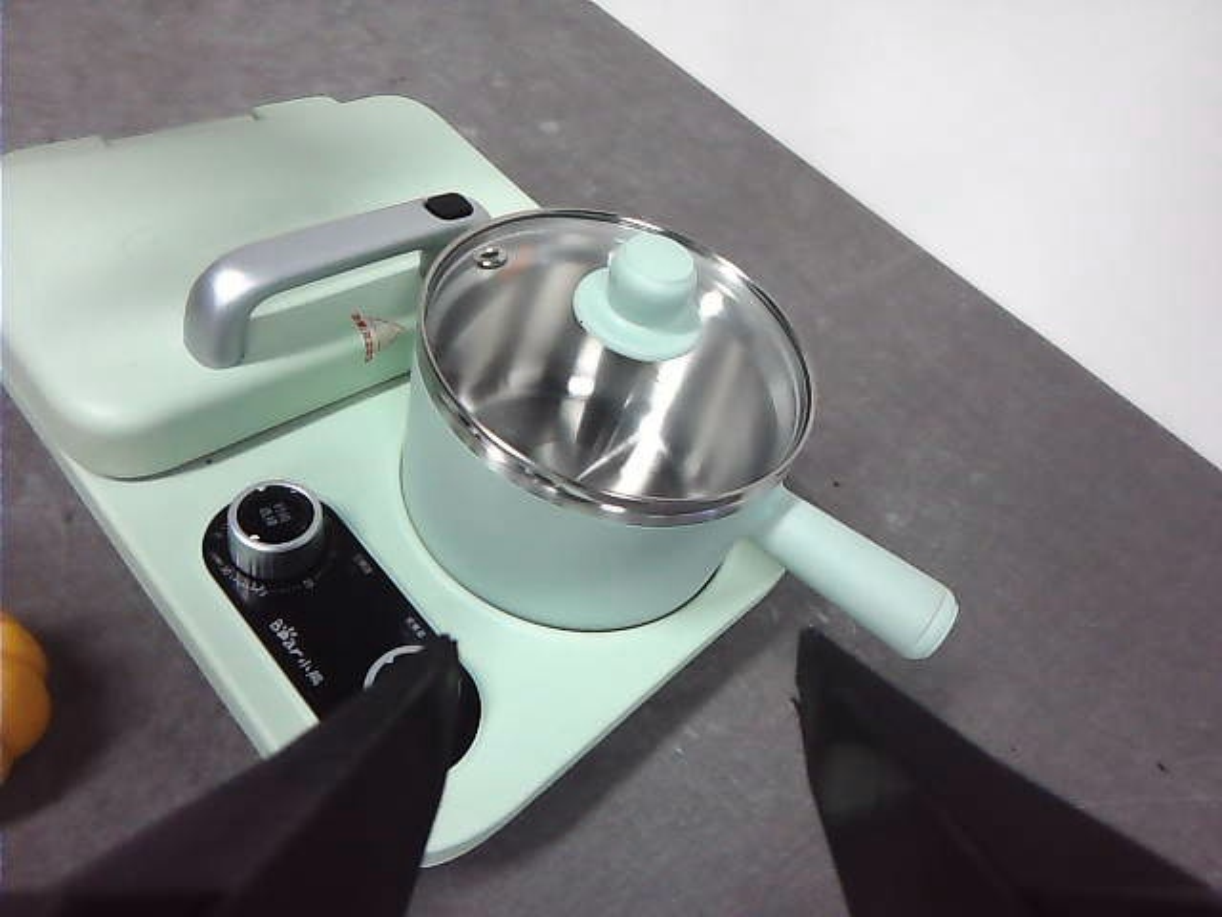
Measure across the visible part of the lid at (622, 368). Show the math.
Physical size ≈ 15.3 cm
Edge pixels: (423, 311), (809, 422)
Size in pixels = √((809 − 423)² + (422 − 311)²) = 402 px
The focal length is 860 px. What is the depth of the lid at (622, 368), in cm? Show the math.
Distance from the camera = focal length × physical size / size in pixels = 860 × 15.3 / 402 = 32.7 cm
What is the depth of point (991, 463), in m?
0.585
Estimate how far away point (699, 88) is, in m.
0.826
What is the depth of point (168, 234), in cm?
37.7
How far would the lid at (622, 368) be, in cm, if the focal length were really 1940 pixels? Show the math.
Distance from the camera = focal length × physical size / size in pixels = 1940 × 15.3 / 402 = 73.8 cm
